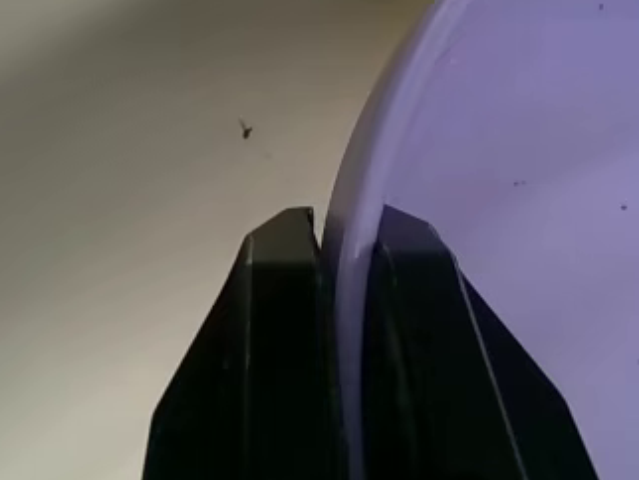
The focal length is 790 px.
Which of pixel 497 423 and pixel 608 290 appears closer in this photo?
pixel 497 423

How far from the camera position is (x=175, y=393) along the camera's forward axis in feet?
0.23

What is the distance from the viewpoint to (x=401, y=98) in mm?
76

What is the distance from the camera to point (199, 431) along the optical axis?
6.7 cm

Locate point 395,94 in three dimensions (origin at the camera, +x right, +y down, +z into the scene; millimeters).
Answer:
(7, -14, 76)

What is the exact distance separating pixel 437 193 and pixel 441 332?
0.169 ft

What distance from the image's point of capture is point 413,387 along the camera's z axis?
6.6 centimetres

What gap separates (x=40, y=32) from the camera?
239 mm

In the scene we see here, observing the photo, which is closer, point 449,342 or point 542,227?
point 449,342

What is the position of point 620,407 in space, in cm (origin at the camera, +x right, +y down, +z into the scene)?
(5.2, 2.9, 13.9)

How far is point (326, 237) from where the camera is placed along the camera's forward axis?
0.273 feet

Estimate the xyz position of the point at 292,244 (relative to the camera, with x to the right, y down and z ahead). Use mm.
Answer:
(-3, 0, 78)

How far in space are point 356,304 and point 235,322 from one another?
12 millimetres

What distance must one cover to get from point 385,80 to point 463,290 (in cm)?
2.3

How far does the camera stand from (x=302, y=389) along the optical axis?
6.6cm

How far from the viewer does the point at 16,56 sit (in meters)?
0.24

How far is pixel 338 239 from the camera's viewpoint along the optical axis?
0.258 feet

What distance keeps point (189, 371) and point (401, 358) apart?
0.02m

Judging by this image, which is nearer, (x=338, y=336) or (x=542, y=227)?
(x=338, y=336)

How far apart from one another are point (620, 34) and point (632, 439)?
6.9 cm
